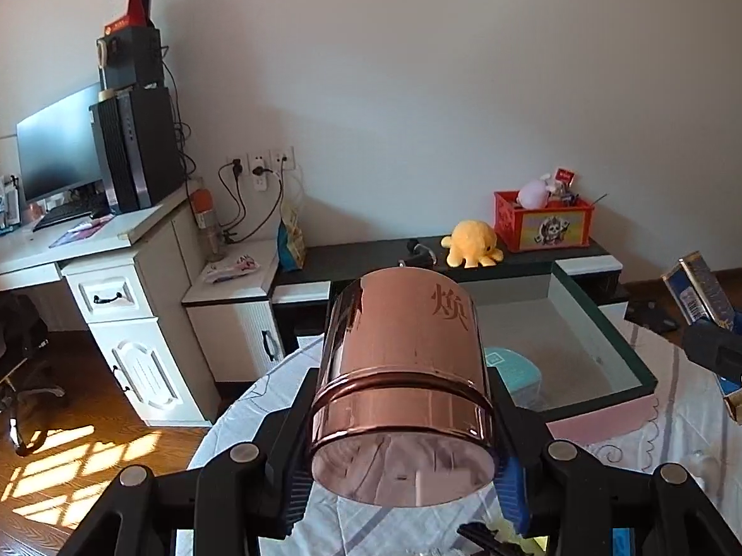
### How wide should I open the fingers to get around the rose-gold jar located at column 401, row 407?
39 mm

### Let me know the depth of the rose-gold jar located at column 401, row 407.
71 mm

